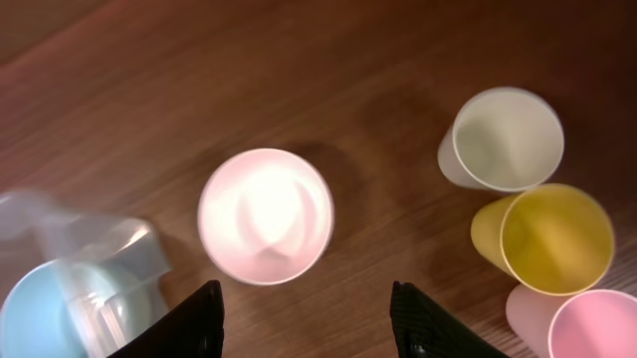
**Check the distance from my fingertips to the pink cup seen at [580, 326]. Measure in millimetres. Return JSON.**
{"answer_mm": 319}

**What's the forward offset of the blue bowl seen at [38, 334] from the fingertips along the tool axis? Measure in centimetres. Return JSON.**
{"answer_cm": 13.3}

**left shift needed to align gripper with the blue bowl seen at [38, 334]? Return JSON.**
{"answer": true}

